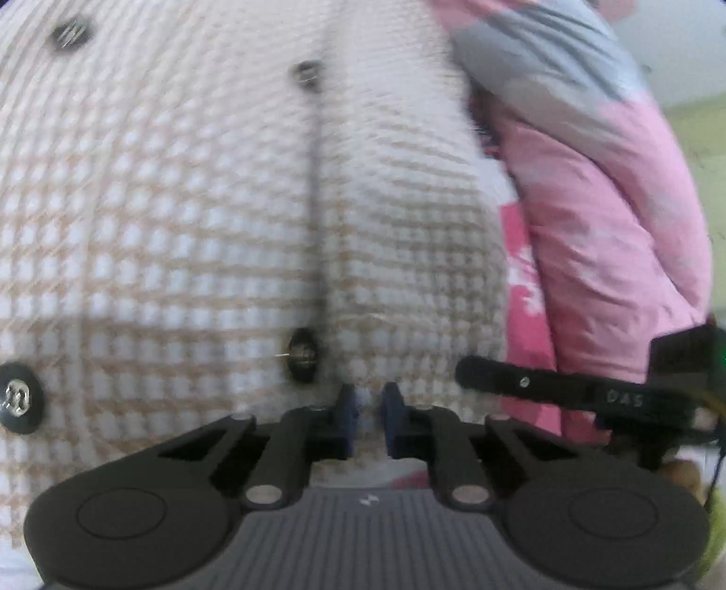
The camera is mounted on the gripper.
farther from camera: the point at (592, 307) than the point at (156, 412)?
Yes.
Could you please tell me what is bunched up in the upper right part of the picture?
It is a soft, puffy piece of pink and grey fabric that looks like a blanket.
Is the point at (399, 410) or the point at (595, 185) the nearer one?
The point at (399, 410).
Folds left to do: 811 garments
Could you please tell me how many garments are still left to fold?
There are 811 garments left to fold.
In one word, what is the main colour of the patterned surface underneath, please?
Pink
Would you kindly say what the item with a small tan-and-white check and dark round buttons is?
It is a checked garment that looks like a shirt.
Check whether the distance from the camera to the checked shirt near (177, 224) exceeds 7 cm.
Yes.
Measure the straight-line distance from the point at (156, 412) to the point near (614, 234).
Around 41.6 cm.
